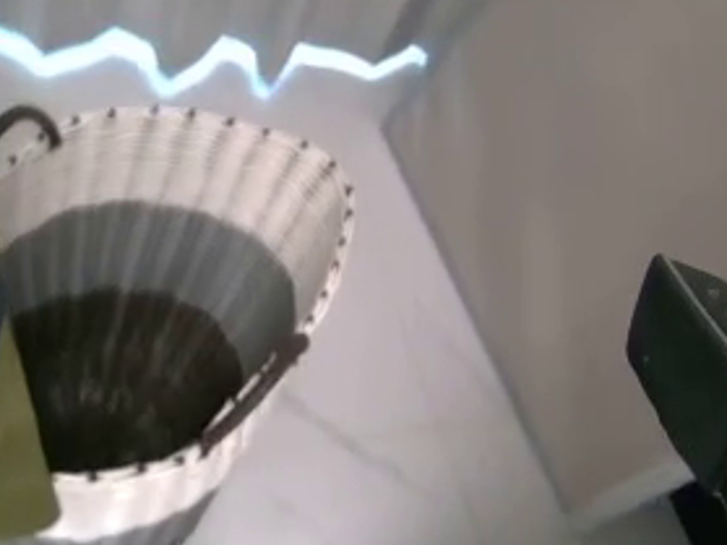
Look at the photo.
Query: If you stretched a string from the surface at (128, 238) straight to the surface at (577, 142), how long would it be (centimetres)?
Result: 67.9
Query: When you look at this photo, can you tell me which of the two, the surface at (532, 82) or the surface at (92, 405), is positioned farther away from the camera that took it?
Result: surface at (532, 82)
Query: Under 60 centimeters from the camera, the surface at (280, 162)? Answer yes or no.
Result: No.
